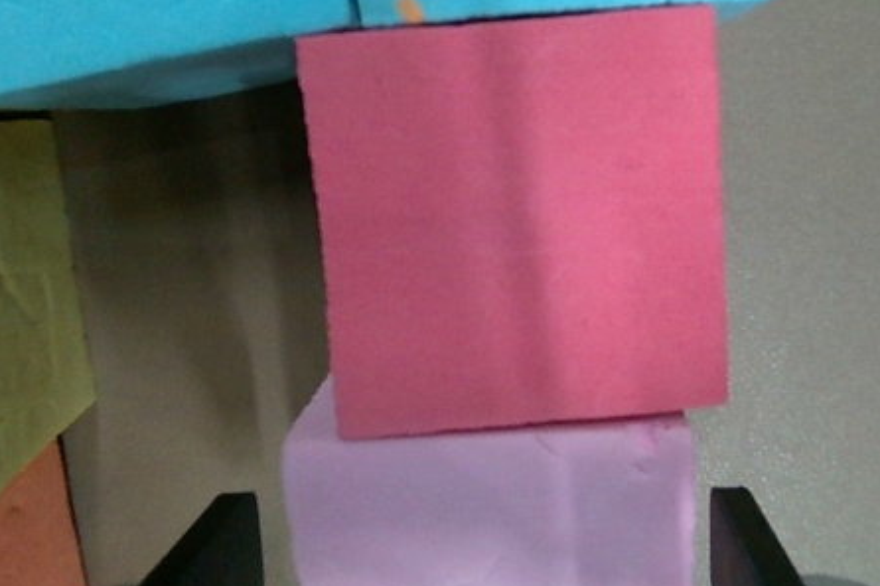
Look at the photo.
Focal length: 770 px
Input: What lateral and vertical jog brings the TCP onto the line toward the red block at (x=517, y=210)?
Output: Shift it 1 cm to the right and 7 cm up.
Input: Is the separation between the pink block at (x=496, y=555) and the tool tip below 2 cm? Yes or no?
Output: no
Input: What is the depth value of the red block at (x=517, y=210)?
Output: 11 cm from the camera.
